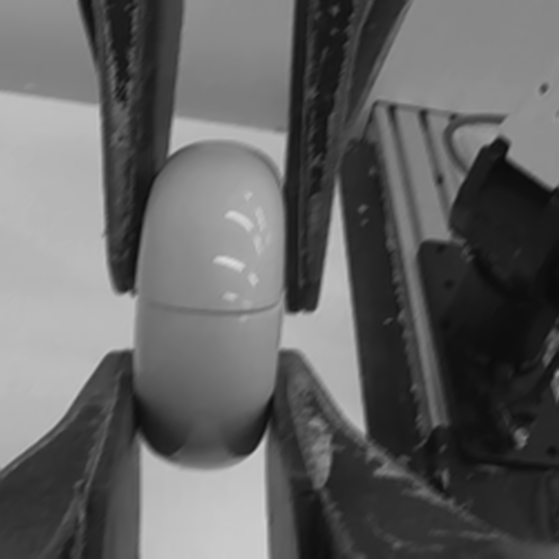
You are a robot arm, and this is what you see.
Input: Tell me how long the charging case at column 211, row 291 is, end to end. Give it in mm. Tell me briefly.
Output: Looks like 46 millimeters.
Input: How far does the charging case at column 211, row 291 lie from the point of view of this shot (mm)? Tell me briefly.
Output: About 114 millimeters from the camera.
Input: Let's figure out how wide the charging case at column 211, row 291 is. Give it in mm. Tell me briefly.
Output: Probably around 20 millimeters.
